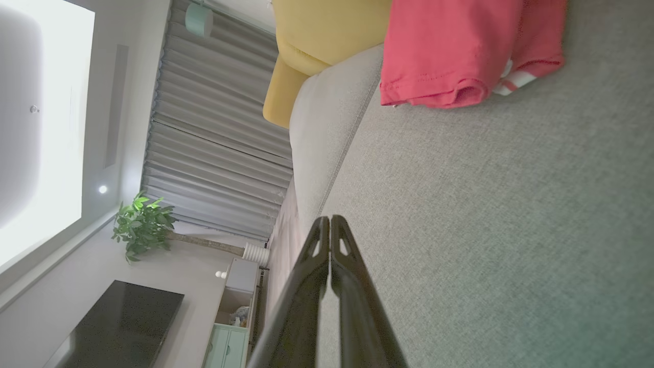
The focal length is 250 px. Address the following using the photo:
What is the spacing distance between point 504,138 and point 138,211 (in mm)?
3755

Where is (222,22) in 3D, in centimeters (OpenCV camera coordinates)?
(-127.1, -219.7, 298.2)

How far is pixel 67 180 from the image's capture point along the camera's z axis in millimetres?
2596

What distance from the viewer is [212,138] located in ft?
11.516

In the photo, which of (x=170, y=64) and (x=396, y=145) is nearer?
(x=396, y=145)

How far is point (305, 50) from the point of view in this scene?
132.0 cm

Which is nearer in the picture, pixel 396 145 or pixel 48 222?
pixel 396 145

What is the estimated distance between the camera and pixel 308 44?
114.1 centimetres

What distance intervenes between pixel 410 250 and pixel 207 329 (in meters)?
2.984

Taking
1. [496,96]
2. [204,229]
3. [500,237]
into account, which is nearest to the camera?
[500,237]

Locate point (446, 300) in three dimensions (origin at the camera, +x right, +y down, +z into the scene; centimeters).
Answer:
(7.3, 5.9, 15.4)

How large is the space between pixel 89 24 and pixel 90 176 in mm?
1631

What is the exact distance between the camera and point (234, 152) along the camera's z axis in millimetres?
3631

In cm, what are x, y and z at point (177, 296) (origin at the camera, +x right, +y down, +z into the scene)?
(-159.8, 98.0, 264.1)

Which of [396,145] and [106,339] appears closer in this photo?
[396,145]

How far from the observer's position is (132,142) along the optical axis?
3300 mm

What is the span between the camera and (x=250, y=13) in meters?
2.412

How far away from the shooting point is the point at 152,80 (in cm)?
304.1

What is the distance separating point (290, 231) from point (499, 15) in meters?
2.640

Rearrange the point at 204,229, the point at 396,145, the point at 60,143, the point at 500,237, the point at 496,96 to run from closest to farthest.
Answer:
the point at 500,237
the point at 496,96
the point at 396,145
the point at 60,143
the point at 204,229

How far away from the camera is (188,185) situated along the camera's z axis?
372.9cm

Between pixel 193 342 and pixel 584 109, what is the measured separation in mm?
3022

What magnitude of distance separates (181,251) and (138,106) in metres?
1.945
